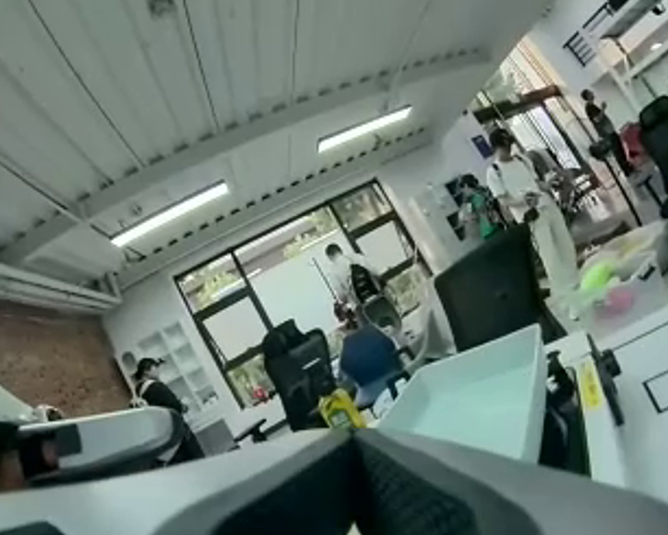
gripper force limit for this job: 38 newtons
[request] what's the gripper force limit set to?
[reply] the gripper force limit is set to 38 newtons.
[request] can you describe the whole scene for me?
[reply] it's a tilted view of a busy indoor workspace with white walls, a patch of brick and dark-framed windows. several people are standing around the room, with office chairs and desks between them. part of the gripper shows along the bottom edge.
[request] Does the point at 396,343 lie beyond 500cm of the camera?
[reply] No
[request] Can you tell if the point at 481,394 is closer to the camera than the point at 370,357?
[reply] Yes
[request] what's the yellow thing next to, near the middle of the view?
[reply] the yellow thing is next to the pale, shallow tray.
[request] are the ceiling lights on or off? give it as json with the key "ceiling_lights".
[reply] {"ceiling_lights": "on"}
